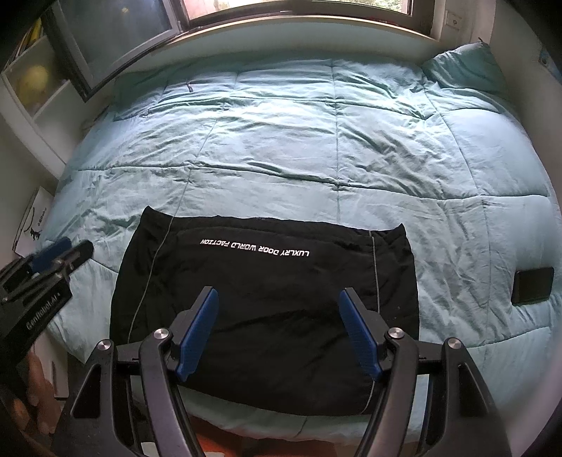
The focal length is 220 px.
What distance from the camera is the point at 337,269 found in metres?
0.311

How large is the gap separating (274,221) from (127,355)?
318mm

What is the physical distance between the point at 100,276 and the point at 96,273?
23mm

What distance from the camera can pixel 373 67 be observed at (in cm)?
58.4

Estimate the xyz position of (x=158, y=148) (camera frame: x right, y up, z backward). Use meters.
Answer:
(-0.391, 0.275, -0.579)

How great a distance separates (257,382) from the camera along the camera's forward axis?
244mm

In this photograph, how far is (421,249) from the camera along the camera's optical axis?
1.225ft

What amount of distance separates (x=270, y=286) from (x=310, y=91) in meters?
0.656

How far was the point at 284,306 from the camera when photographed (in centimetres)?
28.6

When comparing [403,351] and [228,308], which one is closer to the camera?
[403,351]

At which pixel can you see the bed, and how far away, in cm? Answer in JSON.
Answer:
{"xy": [316, 141], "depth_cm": 52.8}

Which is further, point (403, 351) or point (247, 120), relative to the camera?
point (247, 120)

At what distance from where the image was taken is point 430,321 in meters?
0.309

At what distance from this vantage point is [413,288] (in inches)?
11.01

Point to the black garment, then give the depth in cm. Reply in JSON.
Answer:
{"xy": [267, 302], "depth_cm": 28.9}

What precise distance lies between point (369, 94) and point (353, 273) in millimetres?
633

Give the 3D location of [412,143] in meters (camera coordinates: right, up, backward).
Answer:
(0.363, 0.248, -0.478)

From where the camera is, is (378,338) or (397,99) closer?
(378,338)

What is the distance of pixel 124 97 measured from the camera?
2.491ft
